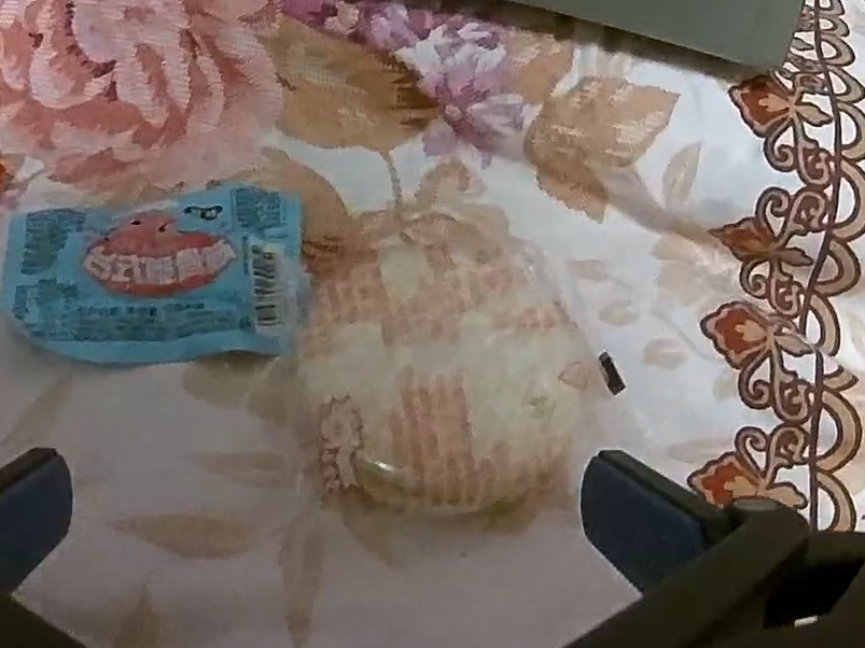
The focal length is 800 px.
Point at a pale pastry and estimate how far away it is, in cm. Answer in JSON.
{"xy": [442, 379], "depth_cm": 18.8}
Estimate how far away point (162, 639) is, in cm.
15.8
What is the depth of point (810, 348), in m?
0.204
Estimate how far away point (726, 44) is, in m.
0.208
